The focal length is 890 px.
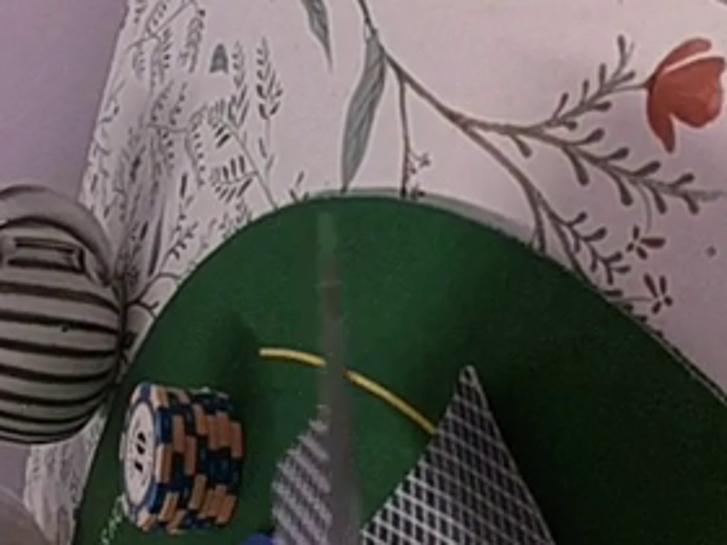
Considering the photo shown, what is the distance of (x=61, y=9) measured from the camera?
0.535 m

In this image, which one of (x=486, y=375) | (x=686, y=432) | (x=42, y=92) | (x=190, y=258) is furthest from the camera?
(x=42, y=92)

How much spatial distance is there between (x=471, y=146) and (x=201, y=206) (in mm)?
157

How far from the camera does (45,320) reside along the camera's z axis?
0.328m

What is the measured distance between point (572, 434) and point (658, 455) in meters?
0.017

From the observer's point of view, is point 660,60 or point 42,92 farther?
point 42,92

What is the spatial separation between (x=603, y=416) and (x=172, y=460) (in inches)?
5.10

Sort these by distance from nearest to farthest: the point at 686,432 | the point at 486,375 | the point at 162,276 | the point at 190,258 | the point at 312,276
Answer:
the point at 686,432
the point at 486,375
the point at 312,276
the point at 190,258
the point at 162,276

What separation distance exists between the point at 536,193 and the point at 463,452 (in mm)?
44

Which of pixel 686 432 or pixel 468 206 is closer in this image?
pixel 686 432

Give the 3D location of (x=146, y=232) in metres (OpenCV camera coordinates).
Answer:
(-0.090, -0.017, 0.362)

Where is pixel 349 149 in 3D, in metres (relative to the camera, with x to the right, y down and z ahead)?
(-0.003, -0.029, 0.207)

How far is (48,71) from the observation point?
0.544m

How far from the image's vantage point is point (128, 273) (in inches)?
14.88

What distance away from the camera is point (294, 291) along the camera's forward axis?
0.215 meters

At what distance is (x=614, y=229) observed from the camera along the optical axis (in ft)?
0.416

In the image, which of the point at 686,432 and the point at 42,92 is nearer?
the point at 686,432

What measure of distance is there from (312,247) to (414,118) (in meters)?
0.045

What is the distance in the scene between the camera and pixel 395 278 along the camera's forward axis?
17.6cm

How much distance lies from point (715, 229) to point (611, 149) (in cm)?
2.5

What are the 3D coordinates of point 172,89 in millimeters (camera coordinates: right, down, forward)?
(-80, -77, 360)

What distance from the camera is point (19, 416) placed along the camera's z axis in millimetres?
337

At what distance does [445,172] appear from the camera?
16.9 cm
